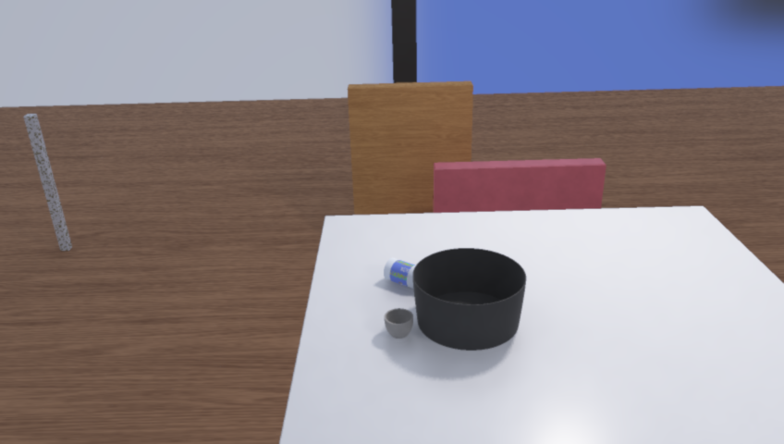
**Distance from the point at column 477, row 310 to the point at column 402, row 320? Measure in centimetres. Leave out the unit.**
16.0

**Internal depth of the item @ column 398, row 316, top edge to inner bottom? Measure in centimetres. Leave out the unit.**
3.1

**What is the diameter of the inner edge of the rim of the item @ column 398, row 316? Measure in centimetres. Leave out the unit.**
4.5

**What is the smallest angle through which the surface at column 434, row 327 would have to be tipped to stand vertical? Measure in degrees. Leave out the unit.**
5

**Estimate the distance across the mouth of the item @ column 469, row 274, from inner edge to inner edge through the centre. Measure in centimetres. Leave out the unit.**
19.3

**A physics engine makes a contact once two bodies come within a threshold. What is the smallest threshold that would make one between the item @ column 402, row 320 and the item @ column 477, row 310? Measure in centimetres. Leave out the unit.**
1.0

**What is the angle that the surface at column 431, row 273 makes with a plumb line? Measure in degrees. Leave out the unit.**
4

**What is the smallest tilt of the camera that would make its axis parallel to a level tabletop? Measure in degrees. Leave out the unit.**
26

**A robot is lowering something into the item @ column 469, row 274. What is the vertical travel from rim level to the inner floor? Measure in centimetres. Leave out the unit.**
9.1

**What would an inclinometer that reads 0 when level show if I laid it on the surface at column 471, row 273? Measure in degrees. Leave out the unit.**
85

